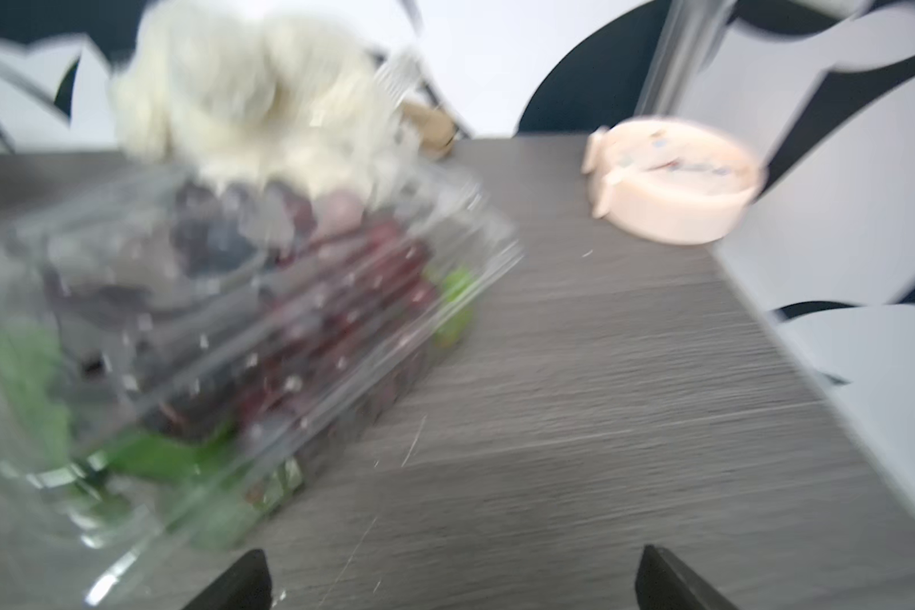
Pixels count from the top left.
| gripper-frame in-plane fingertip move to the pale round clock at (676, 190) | Right: 0.158m and up: 0.058m |
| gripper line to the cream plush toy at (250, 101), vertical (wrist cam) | Up: 0.106m |
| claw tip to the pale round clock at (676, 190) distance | 0.299m |
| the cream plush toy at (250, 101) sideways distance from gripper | Left: 0.117m |
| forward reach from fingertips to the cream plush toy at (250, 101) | 0.177m |
